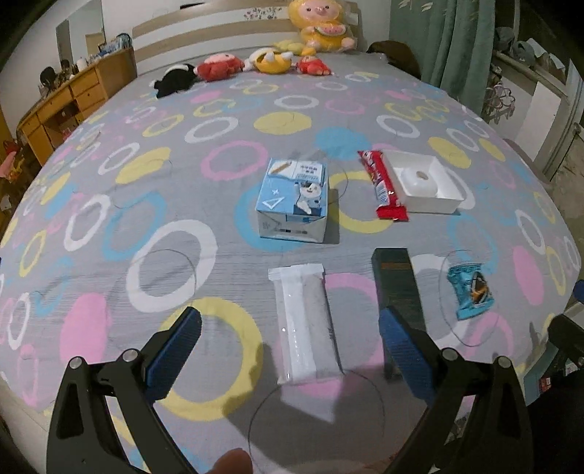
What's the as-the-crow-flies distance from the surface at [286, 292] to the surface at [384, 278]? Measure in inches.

3

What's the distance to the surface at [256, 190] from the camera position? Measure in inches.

10

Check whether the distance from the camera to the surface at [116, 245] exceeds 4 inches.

Yes

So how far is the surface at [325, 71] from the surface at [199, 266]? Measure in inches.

32

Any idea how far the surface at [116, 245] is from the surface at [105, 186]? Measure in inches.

7

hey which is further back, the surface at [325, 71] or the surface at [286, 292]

surface at [325, 71]

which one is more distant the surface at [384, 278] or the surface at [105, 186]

surface at [105, 186]

